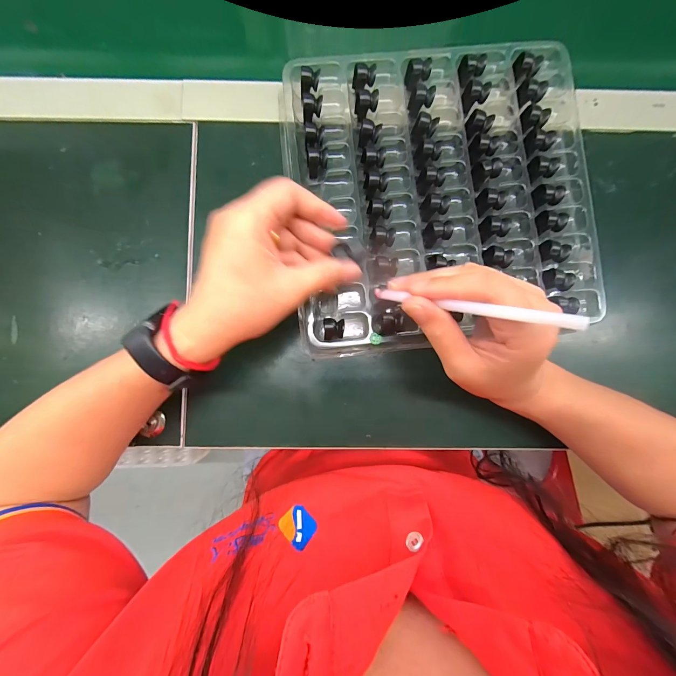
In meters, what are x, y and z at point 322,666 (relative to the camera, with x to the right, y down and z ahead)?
(-0.006, 0.138, 0.129)

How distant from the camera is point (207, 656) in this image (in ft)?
0.435

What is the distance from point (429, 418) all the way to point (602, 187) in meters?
0.281

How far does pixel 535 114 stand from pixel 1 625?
48.5 centimetres

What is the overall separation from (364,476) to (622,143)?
1.308 ft

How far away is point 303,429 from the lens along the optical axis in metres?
0.273

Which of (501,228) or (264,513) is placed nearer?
(264,513)

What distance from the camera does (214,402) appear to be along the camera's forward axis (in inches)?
10.88

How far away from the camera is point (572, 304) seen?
0.254 meters

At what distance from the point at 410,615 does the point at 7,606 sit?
208 mm

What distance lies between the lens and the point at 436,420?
0.294 meters

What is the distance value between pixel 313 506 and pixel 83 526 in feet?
0.514

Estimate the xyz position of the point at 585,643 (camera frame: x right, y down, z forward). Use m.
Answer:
(0.106, 0.131, 0.132)

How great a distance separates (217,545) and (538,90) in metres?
0.439

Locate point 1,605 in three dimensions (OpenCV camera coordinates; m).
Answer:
(-0.169, 0.135, 0.155)

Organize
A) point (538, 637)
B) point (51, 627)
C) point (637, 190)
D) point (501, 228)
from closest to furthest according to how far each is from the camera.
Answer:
point (538, 637)
point (51, 627)
point (501, 228)
point (637, 190)

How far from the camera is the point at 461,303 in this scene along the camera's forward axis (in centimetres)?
17.1

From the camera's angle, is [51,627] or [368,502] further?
[368,502]

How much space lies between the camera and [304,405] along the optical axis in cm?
27.5

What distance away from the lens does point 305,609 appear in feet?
0.446

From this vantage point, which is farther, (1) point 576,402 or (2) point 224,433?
(2) point 224,433

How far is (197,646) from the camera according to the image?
13.7cm

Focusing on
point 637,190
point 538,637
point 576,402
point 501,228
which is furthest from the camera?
point 637,190
